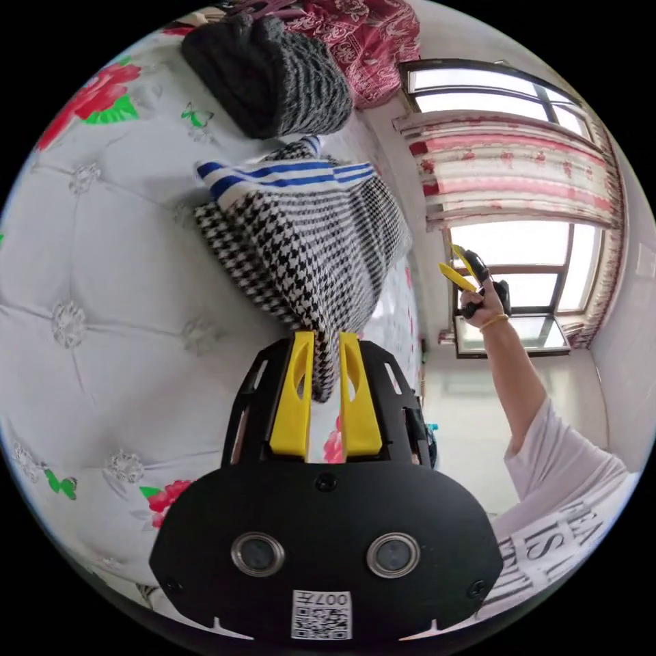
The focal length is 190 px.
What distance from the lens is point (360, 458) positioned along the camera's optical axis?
61 millimetres

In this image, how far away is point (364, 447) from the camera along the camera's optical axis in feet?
0.200

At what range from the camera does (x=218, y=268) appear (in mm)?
158

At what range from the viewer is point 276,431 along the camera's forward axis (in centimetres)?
6.5

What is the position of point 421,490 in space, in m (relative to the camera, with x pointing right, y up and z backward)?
(0.027, -0.048, -0.042)

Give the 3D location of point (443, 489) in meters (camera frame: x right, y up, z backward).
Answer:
(0.034, -0.049, -0.041)

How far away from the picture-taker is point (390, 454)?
0.059 metres

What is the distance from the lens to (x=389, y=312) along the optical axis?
3.120 feet

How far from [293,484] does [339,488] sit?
1.3 cm

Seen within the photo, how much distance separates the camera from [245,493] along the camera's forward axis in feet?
0.133

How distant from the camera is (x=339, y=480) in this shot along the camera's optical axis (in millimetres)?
47

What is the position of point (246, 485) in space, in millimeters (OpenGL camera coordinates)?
(-26, -45, -43)

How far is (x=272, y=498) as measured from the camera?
0.040 m
